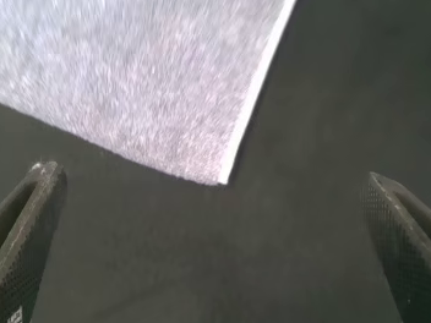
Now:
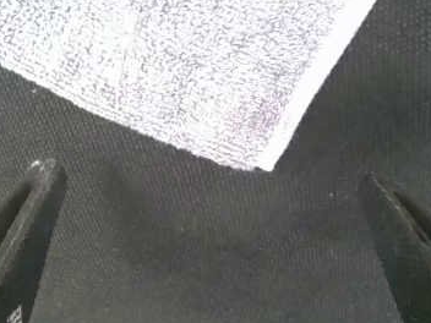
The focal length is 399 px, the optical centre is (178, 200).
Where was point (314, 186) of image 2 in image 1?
[255, 196]
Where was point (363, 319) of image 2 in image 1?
[311, 292]
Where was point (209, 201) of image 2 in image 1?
[198, 211]
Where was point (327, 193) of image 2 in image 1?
[264, 200]
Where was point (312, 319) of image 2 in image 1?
[278, 296]
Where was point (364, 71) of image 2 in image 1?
[265, 130]
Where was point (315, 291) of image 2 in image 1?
[273, 271]
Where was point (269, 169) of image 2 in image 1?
[227, 185]
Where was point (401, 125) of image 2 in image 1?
[292, 155]
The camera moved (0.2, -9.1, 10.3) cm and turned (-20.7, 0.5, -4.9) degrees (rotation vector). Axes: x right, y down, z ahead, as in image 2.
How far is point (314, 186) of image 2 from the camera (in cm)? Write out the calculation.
Same point in image 1: (255, 196)
Lens distortion: small
With the camera's turn undone = (255, 196) rotated by (20.7, -0.5, 4.9) degrees = (263, 52)
Parallax in y = 52 - 186 = -134 px
Pixels from centre = 52 - 200 = -148 px
Depth = (focal length × move down - pixels from centre × move ahead) / parallax = (399 × (-9.1) - (-148) × 10.3) / (-134) = (-3630.9 - (-1524.4)) / (-134) = -2106.5 / (-134) = 15.7 cm
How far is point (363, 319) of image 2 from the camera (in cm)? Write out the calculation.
Same point in image 1: (311, 292)
Lens distortion: small
With the camera's turn undone = (311, 292) rotated by (20.7, -0.5, 4.9) degrees = (302, 157)
Parallax in y = 157 - 319 = -162 px
Pixels from centre = 157 - 200 = -43 px
Depth = (focal length × move down - pixels from centre × move ahead) / parallax = (399 × (-9.1) - (-43) × 10.3) / (-162) = (-3630.9 - (-442.9)) / (-162) = -3188 / (-162) = 19.7 cm
